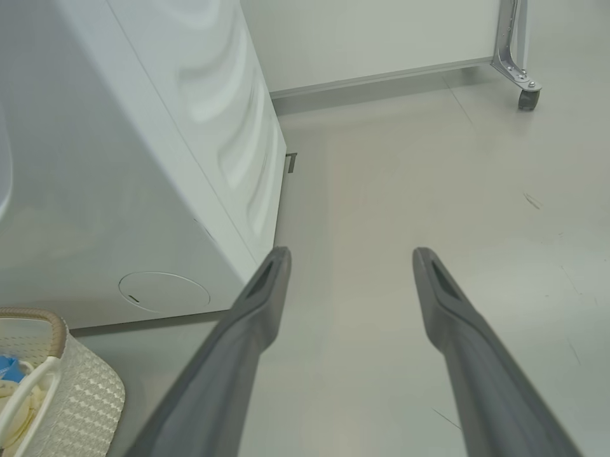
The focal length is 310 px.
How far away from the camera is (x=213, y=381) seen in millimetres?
66

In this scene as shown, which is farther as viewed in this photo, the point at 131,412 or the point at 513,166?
the point at 513,166

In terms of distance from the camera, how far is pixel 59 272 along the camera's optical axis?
394mm

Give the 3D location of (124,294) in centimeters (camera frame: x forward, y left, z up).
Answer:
(43.1, 23.8, -8.8)

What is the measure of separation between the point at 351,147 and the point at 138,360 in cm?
60.2

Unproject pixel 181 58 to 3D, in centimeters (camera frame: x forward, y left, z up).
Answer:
(34.3, 12.5, 17.4)

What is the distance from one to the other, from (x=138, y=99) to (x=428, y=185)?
0.506 m

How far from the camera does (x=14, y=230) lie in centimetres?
34.5

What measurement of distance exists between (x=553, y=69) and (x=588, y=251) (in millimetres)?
688

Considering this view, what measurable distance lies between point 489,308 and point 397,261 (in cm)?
15.2

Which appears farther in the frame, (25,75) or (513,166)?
(513,166)

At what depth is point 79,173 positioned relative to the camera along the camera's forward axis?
29.6cm

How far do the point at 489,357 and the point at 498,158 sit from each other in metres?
0.678

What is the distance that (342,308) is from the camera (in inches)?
18.07

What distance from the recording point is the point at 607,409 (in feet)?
0.936

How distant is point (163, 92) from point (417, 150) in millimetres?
548

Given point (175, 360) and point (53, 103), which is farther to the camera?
point (175, 360)

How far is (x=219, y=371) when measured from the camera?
0.068m

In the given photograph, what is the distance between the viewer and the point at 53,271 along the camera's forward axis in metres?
0.394

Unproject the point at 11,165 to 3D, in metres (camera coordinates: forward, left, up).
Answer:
(0.294, 0.256, 0.055)

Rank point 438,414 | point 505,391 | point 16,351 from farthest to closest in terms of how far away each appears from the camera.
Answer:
1. point 16,351
2. point 438,414
3. point 505,391

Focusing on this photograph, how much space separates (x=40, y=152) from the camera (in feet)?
0.925

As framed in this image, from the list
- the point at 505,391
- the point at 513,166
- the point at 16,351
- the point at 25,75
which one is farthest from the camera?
the point at 513,166
